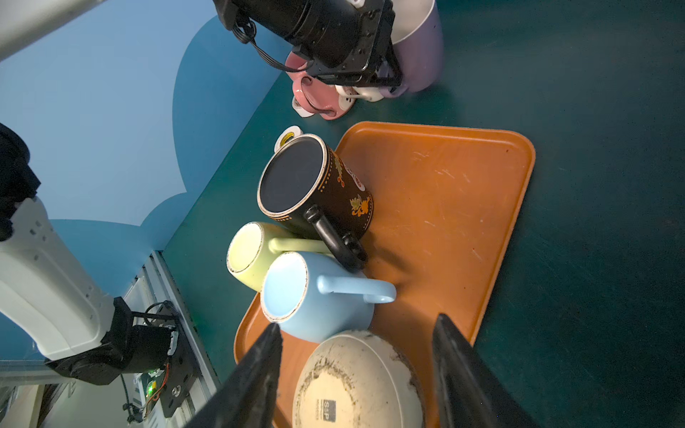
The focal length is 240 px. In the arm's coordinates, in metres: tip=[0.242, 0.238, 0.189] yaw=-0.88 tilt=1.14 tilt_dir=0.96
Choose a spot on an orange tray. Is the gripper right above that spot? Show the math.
Orange tray: pixel (462, 193)
Going straight down, the gripper lands at: (440, 361)
Gap right in the image ≈ 0.059 m
Gap up in the image ≈ 0.153 m
Image right, in the arm's axes = (cos(yaw), sin(yaw)) = (cos(-0.88), sin(-0.88)) = (0.637, -0.771)
Image up, in the arm's axes = (-sin(yaw), cos(yaw)) = (0.771, 0.637)
Move = gap right × image right + gap up × image up = 0.059 × (0.637, -0.771) + 0.153 × (0.771, 0.637) = (0.156, 0.052) m
New position = tip + move = (0.242, 0.238) + (0.156, 0.052) = (0.398, 0.290) m
Distance to move = √(0.156² + 0.052²) = 0.164 m
Lined up (within 0.02 m)? 0.164 ≥ 0.02, so no
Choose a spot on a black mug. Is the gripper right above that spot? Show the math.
Black mug: pixel (297, 177)
Going straight down, the gripper lands at: (440, 361)
Gap right in the image ≈ -0.097 m
Gap up in the image ≈ 0.159 m
Image right, in the arm's axes = (cos(yaw), sin(yaw)) = (cos(-0.88), sin(-0.88)) = (0.637, -0.771)
Image up, in the arm's axes = (-sin(yaw), cos(yaw)) = (0.771, 0.637)
Move = gap right × image right + gap up × image up = -0.097 × (0.637, -0.771) + 0.159 × (0.771, 0.637) = (0.061, 0.176) m
New position = tip + move = (0.242, 0.238) + (0.061, 0.176) = (0.303, 0.414) m
Distance to move = √(0.061² + 0.176²) = 0.186 m
Lined up (within 0.02 m)? 0.186 ≥ 0.02, so no
